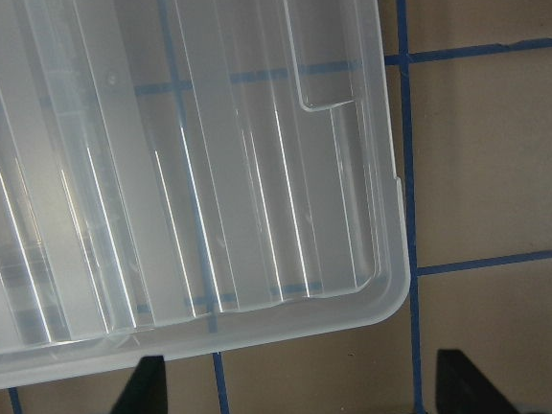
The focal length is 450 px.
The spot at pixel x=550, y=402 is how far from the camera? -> 58.2 cm.
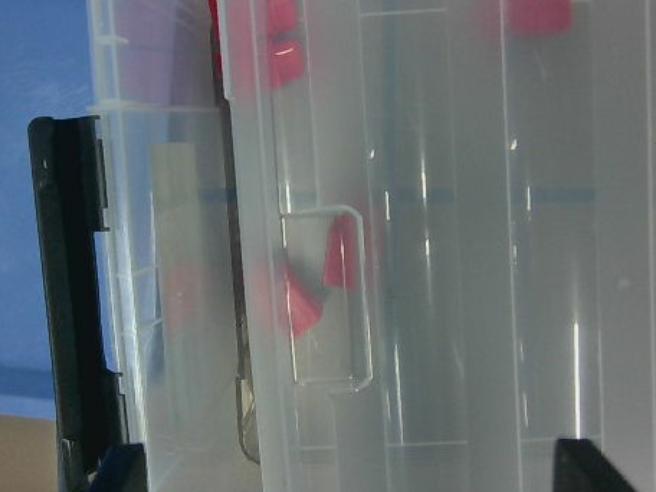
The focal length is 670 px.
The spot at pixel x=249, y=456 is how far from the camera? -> 49.6 cm.
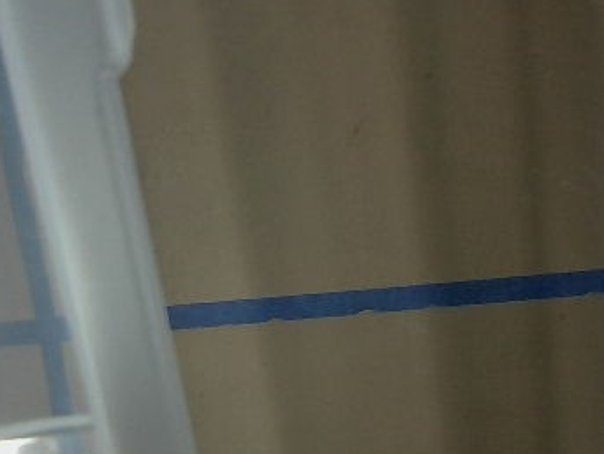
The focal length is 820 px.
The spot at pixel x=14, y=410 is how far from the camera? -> 32.6 cm.
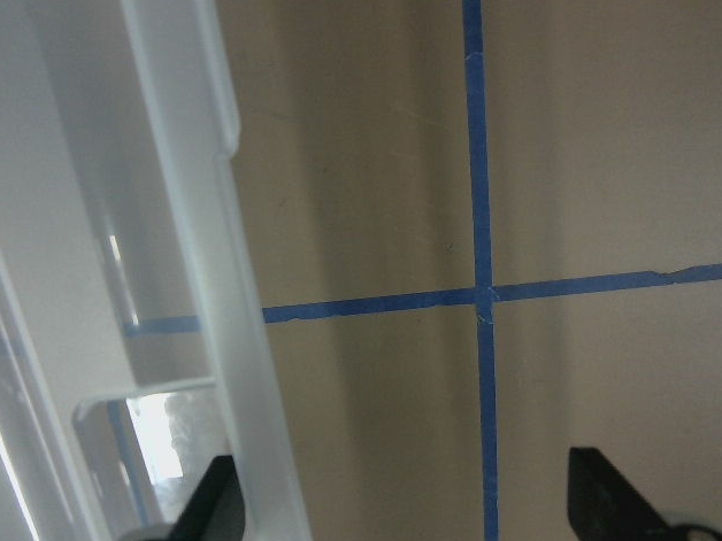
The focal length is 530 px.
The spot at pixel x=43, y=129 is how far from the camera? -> 29.4 cm.
